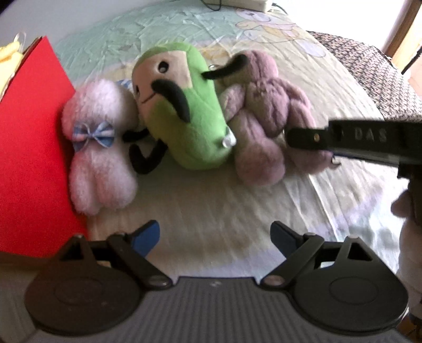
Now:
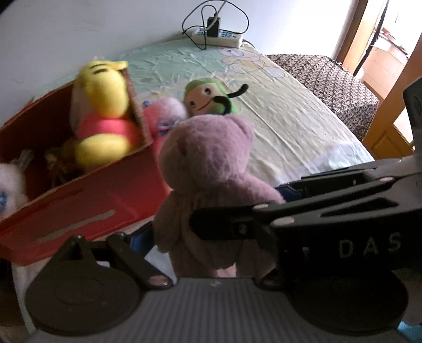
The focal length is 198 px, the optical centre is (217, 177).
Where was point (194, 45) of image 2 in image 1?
[204, 5]
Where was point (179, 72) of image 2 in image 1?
[169, 37]
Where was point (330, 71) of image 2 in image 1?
[378, 64]
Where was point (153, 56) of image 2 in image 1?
[149, 18]
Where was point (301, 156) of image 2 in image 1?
[328, 202]
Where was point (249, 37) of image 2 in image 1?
[284, 5]
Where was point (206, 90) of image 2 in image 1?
[163, 64]
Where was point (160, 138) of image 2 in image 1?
[77, 154]
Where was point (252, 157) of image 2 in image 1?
hidden
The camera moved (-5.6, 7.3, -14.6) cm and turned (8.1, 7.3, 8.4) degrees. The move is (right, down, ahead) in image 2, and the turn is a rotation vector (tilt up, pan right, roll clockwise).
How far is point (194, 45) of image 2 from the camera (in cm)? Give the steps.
In image 1: (204, 5)
Lens distortion: too large to triangulate
Depth by eye ~ 53.2 cm
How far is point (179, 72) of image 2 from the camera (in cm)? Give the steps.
In image 1: (169, 37)
Lens distortion: too large to triangulate
Depth by eye ~ 43.7 cm
